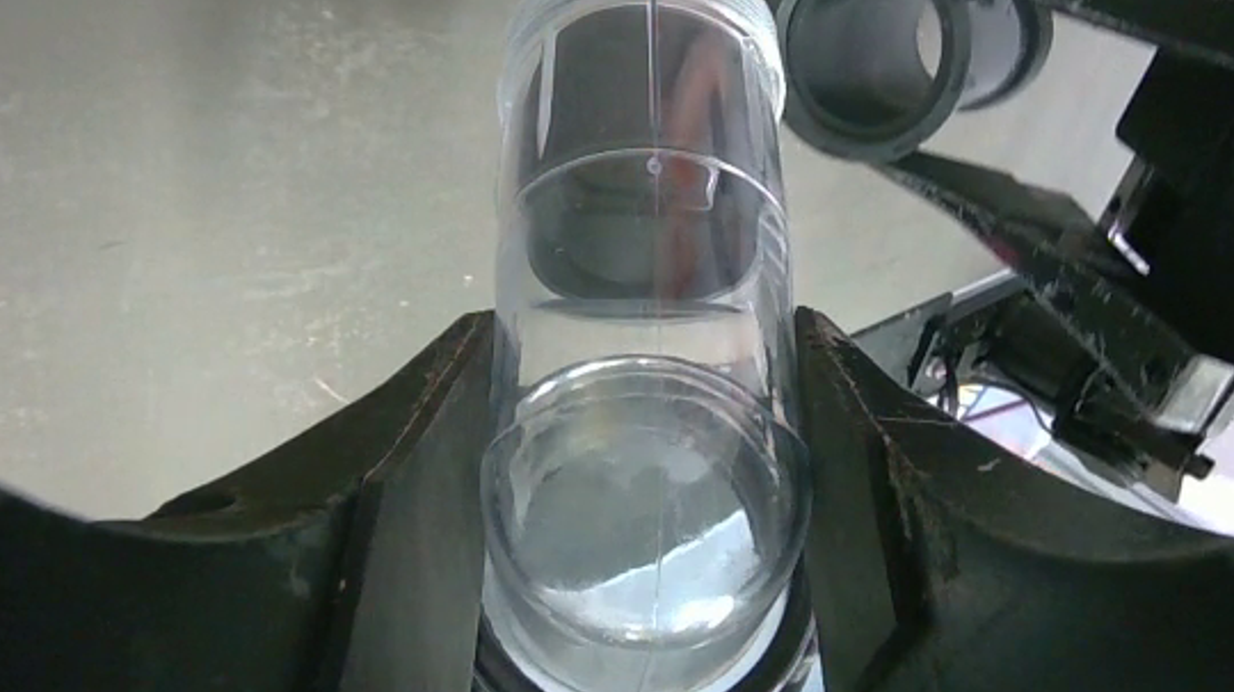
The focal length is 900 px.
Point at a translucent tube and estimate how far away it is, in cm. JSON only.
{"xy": [643, 464], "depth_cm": 11.1}
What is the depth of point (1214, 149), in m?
0.240
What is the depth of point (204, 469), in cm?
24.5
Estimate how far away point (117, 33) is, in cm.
17.6
